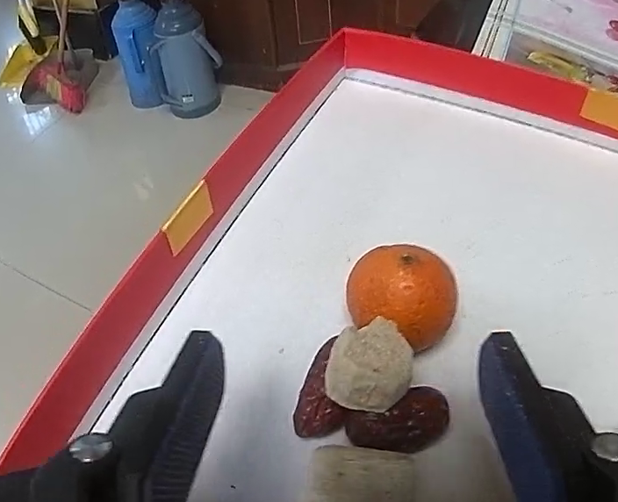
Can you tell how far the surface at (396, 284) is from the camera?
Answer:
about 0.149 metres
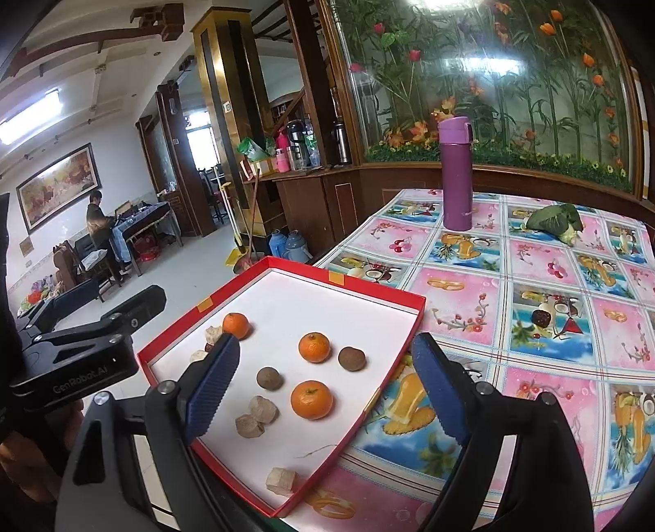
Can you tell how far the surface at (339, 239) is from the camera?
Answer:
about 1.718 metres
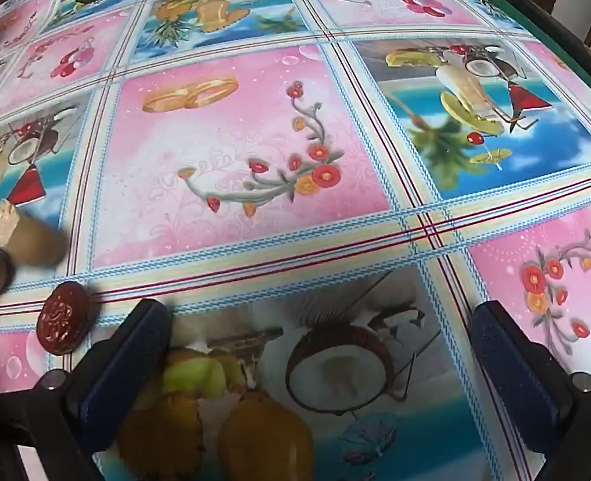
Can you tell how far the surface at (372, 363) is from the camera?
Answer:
about 0.108 metres
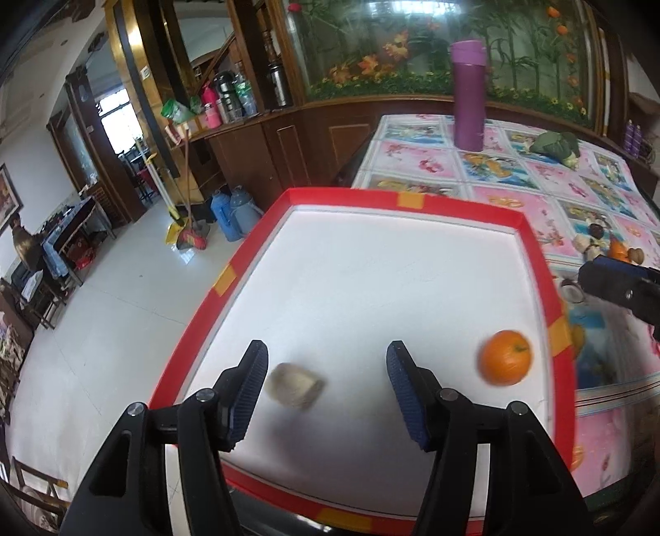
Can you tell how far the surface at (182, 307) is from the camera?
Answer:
about 1.374 metres
